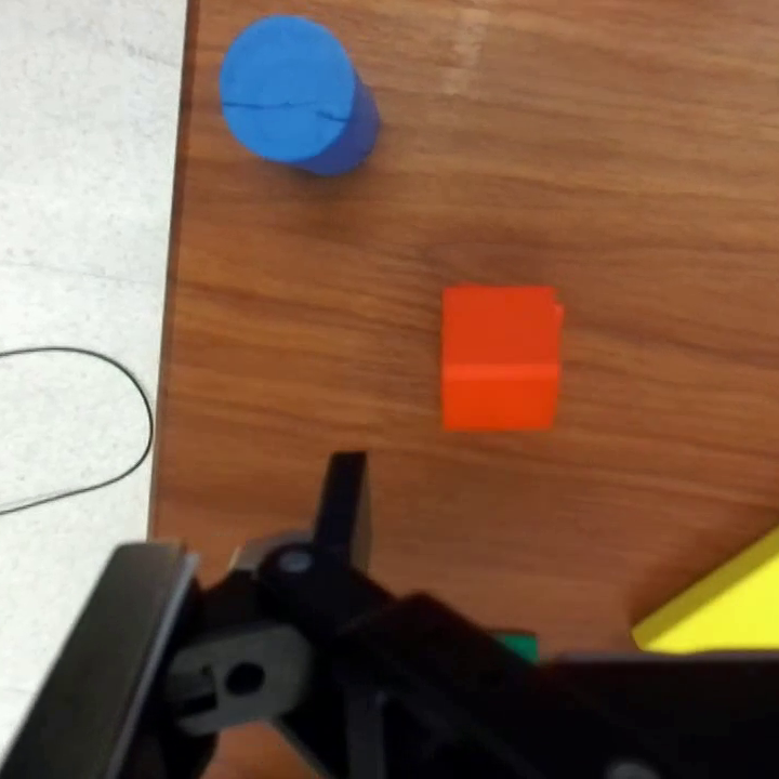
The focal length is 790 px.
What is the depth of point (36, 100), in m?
0.948
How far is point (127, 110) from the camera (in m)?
0.953
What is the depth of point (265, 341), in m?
0.254
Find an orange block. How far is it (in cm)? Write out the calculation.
Position in the image: (503, 320)
Edge pixels: (501, 429), (503, 286)
Span in pixels = √((503 − 501)² + (429 − 286)²) = 143 px
Real span ≈ 4.1 cm
Depth = focal length × real span / span in pixels = 790 × 4.1 / 143 = 22.7 cm
